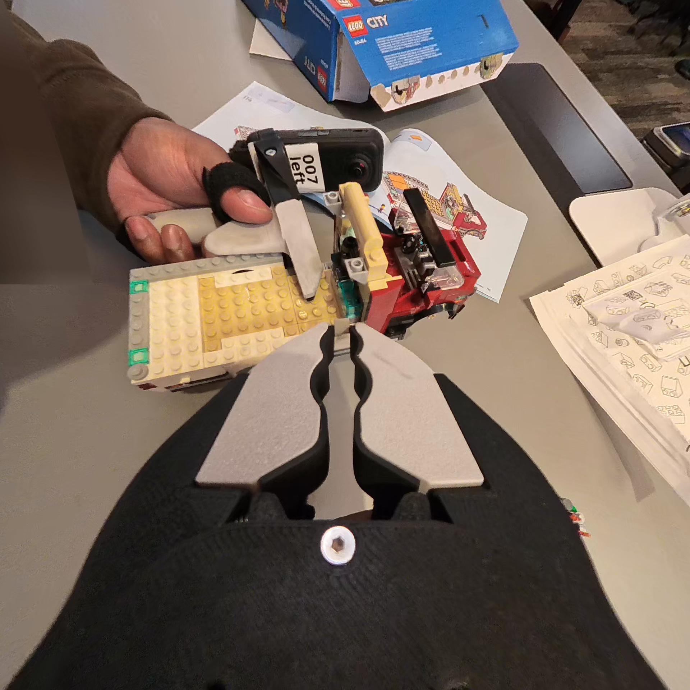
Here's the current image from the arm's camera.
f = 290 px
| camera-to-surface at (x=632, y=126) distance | 195.0 cm |
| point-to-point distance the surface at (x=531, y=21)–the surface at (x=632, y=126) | 237.3 cm |
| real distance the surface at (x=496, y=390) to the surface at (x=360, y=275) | 19.3 cm |
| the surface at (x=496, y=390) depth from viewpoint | 25.0 cm |
